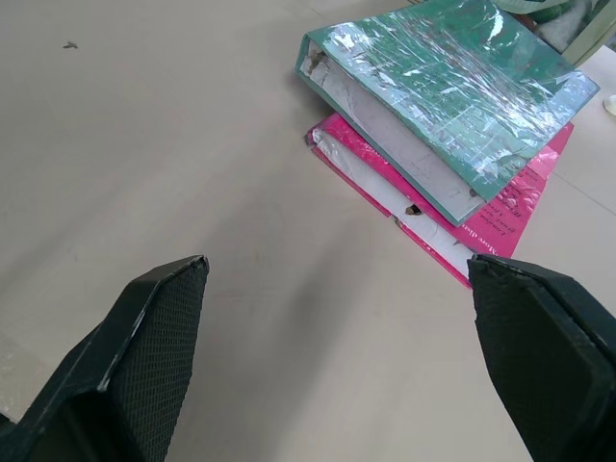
Compare the depth of the point at (x=551, y=108) and the point at (x=498, y=162). Which is farther? Use a full sentence. Answer: Of the two, the point at (x=551, y=108) and the point at (x=498, y=162), the farther is the point at (x=551, y=108).
Compare the depth of the point at (x=300, y=383) and the point at (x=342, y=243). Which is farther? Use a full sentence. Answer: Of the two, the point at (x=300, y=383) and the point at (x=342, y=243), the farther is the point at (x=342, y=243).
Does the teal book at (x=452, y=91) sit beyond the 12 cm mark from the camera? (yes/no) Answer: yes
Compute the norm of the vector from the teal book at (x=452, y=91) to the point at (x=342, y=243). Use a full sentence. Answer: In the real scene, the teal book at (x=452, y=91) and the point at (x=342, y=243) are separated by 13.2 cm, point to point.
